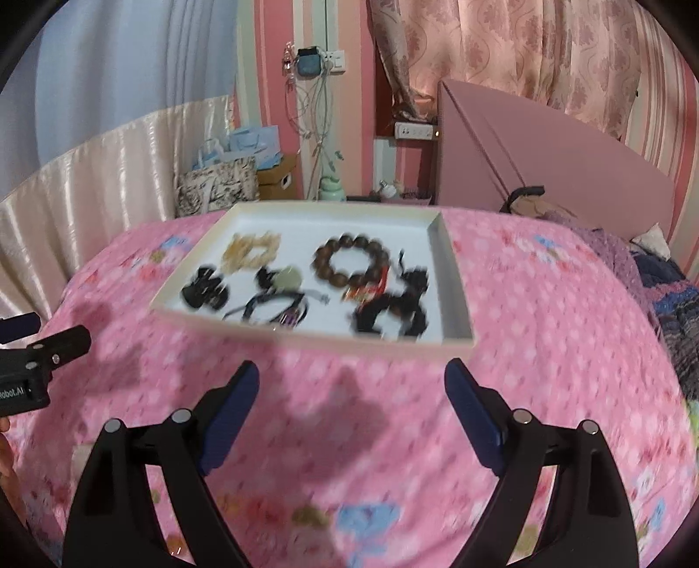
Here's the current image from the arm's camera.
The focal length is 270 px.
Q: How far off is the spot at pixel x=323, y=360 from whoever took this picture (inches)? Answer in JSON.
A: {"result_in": 9.1}
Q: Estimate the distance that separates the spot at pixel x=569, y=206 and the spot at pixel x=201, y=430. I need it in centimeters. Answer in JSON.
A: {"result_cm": 135.8}
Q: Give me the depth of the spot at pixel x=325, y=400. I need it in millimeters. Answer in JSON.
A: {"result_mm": 201}
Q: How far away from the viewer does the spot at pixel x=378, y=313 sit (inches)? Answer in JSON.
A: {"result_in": 9.8}
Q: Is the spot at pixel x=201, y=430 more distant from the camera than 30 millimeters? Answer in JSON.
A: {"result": true}
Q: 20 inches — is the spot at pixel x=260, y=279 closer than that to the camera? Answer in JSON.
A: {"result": true}
